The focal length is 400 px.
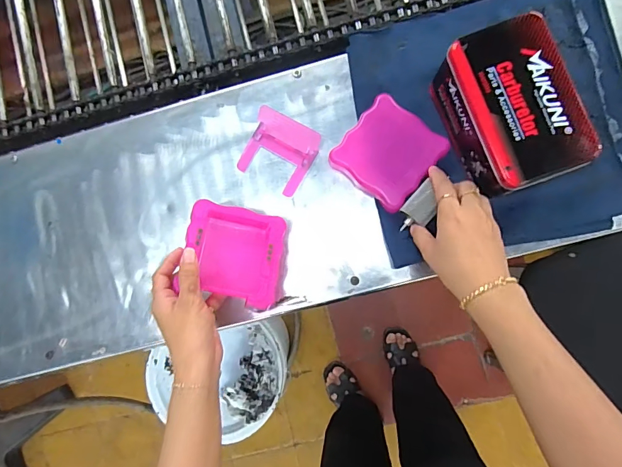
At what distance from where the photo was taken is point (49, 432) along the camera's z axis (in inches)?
48.88

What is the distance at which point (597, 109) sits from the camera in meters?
0.479

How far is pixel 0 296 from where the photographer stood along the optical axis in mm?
522

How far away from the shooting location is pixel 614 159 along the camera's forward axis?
473 millimetres

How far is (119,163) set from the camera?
0.512 m

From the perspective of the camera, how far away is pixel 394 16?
1.741 ft

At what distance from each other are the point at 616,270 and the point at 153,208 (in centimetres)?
74.4

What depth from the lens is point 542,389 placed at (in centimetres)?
33.2

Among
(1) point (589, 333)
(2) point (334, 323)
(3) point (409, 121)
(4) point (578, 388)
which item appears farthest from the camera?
(2) point (334, 323)

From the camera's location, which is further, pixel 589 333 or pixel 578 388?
pixel 589 333

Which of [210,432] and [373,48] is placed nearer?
[210,432]

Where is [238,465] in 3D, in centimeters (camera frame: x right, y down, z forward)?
(-22.0, 69.3, 119.3)

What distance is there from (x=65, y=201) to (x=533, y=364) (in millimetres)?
558

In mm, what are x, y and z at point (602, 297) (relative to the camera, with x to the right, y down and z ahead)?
(495, 109, 701)

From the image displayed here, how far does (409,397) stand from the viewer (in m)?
0.986

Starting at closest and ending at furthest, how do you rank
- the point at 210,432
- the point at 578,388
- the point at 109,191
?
1. the point at 578,388
2. the point at 210,432
3. the point at 109,191

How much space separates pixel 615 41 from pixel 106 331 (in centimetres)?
71.1

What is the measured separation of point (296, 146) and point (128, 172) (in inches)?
8.67

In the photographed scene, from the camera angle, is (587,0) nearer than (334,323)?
Yes

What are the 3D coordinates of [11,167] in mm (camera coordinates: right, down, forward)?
(-409, -90, 532)

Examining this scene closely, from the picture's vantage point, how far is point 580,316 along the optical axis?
70.9 cm

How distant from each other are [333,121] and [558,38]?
0.281m

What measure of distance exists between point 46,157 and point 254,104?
0.963ft
